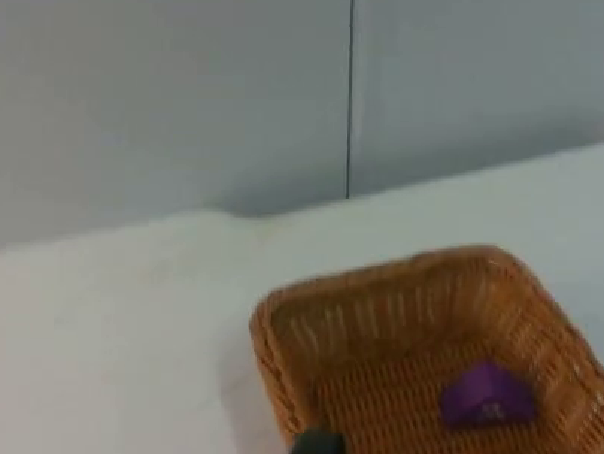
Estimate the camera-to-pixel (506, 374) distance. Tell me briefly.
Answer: From the lens, pixel (506, 374) is about 596 mm away.
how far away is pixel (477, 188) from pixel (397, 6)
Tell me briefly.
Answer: The 3D distance between pixel (397, 6) and pixel (477, 188) comes to 180 mm.
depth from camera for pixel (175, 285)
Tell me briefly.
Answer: Pixel (175, 285) appears at a camera distance of 720 mm.
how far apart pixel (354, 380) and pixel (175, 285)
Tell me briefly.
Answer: Taking depth into account, pixel (354, 380) and pixel (175, 285) are 173 mm apart.
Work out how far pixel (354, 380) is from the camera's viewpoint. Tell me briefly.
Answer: The range from the camera to pixel (354, 380) is 628 mm.
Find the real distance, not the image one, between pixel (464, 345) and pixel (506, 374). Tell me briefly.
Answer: Taking depth into account, pixel (464, 345) and pixel (506, 374) are 59 mm apart.
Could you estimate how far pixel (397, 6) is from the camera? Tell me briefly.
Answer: The distance from the camera to pixel (397, 6) is 735 mm.
